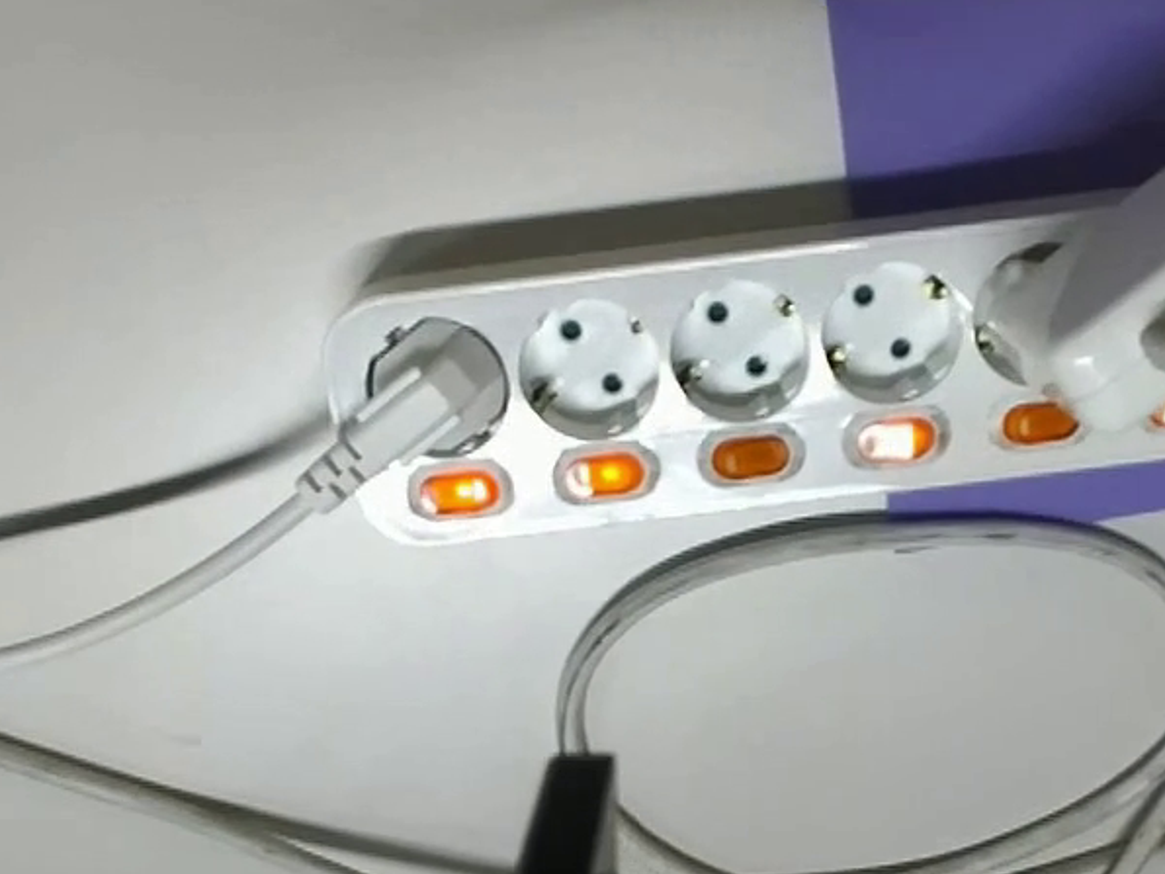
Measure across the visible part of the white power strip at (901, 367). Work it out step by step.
True span ≈ 7.4 cm
Edges: (886, 225), (915, 487)
Apparent span = √((915 − 886)² + (487 − 225)²) = 264 px
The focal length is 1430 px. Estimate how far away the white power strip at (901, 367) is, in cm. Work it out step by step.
Distance from the camera = focal length × true span ÷ apparent span = 1430 × 7.4 ÷ 264 = 40.1 cm
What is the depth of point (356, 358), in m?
0.389
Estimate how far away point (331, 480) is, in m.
0.381
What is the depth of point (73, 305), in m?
0.416
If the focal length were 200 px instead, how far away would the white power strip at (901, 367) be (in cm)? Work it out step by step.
Distance from the camera = focal length × true span ÷ apparent span = 200 × 7.4 ÷ 264 = 5.6 cm
